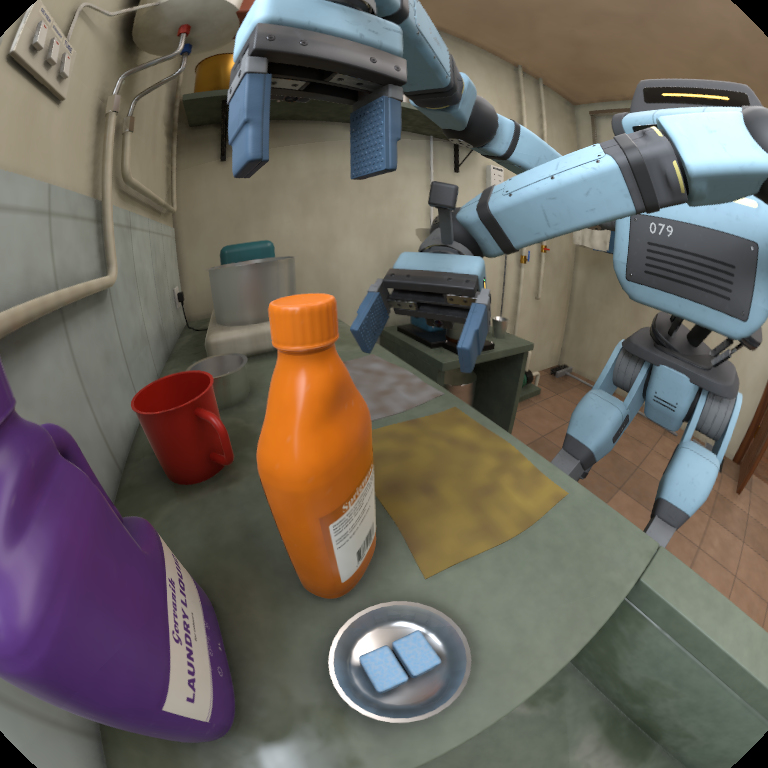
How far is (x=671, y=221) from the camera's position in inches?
14.04

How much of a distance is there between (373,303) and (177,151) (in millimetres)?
1412

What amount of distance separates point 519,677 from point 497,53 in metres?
2.799

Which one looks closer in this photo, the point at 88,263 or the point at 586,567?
the point at 586,567

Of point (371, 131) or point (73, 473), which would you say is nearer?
point (73, 473)

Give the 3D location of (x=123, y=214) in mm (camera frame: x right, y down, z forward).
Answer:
(-583, -379, 450)

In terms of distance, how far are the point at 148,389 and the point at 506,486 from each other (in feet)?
1.692

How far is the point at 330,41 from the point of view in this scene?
9.0 centimetres

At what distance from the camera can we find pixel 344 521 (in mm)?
199

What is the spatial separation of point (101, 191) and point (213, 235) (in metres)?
0.884

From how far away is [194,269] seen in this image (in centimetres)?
115.3

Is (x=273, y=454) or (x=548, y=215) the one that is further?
(x=548, y=215)

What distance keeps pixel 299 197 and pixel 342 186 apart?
22.2 cm

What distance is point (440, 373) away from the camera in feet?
4.289

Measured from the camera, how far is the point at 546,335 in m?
2.501

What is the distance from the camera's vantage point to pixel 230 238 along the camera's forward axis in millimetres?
1176

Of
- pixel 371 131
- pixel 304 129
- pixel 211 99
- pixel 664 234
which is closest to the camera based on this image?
pixel 371 131

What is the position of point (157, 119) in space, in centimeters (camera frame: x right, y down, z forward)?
(-77.0, -89.9, 57.9)

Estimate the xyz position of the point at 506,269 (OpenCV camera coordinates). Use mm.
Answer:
(863, -807, 1983)

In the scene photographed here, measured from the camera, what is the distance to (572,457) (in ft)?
2.342

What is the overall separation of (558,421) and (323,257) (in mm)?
1790

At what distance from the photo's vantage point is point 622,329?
6.768ft

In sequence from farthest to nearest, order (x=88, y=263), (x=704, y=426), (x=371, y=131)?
(x=704, y=426), (x=88, y=263), (x=371, y=131)
